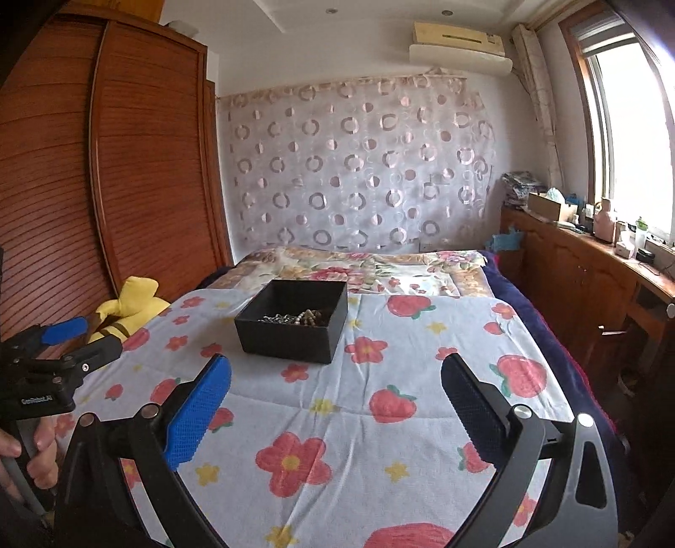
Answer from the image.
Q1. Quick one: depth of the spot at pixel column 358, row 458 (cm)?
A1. 19.2 cm.

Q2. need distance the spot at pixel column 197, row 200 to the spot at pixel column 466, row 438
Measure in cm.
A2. 142.4 cm.

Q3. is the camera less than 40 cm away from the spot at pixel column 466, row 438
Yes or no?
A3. Yes.

